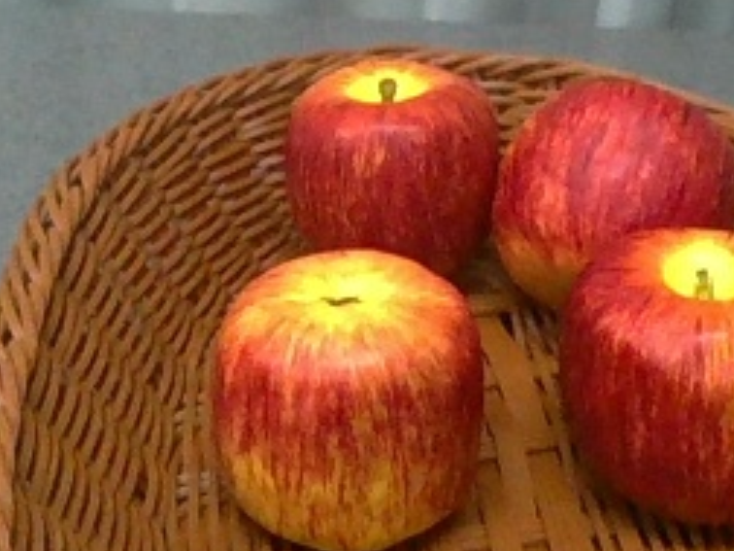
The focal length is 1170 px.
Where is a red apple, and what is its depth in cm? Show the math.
Position in the image: (618, 155)
Edges: (493, 229), (715, 125)
Size in the image = sqrt((715 - 493)^2 + (229 - 125)^2) = 245 px
Actual size ≈ 6.9 cm
Depth = focal length * actual size / size in the image = 1170 * 6.9 / 245 = 33.0 cm
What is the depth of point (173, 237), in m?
0.369
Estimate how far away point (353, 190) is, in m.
0.341
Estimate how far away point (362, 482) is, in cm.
25.6
